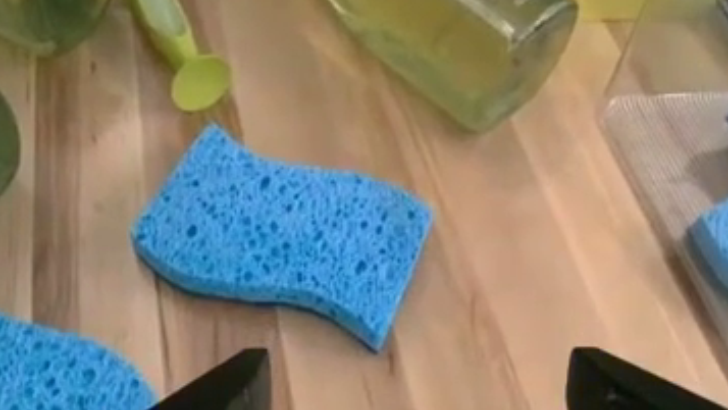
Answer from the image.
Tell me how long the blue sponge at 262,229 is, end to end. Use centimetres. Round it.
10
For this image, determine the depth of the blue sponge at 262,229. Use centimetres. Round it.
26
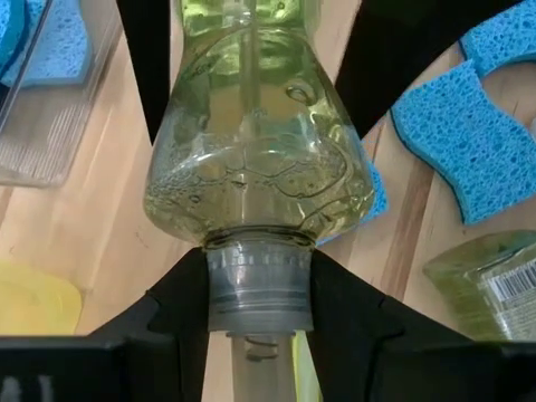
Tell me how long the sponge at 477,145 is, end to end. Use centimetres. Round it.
11
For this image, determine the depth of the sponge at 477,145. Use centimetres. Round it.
26
